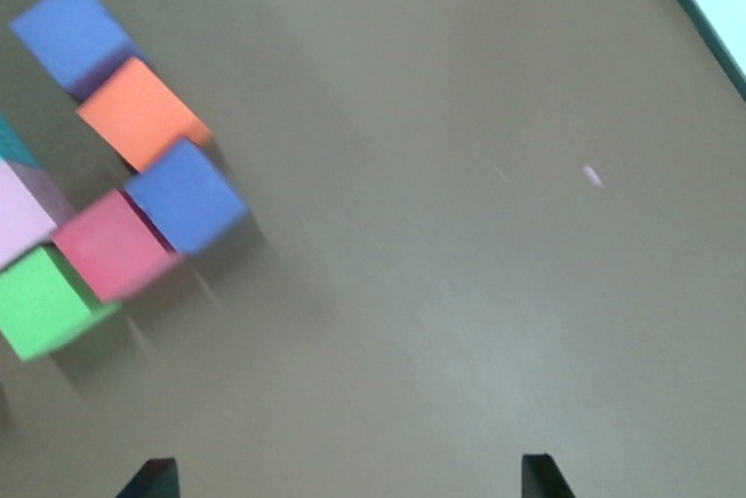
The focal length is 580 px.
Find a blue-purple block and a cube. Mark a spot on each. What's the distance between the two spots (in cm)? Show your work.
Blue-purple block: pixel (184, 194), depth ≈ 42.1 cm
Cube: pixel (134, 112), depth ≈ 42.9 cm
Gap across the image ≈ 7.4 cm
Depth gap = 42.9 − 42.1 = 0.8 cm
Total distance = √(gap across the image² + depth gap²) = √(7.4² + 0.8²) = 7.4 cm
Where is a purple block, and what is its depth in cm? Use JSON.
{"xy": [11, 209], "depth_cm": 41.4}
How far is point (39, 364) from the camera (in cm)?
47.4
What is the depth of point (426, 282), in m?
0.50
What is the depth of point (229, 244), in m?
0.49
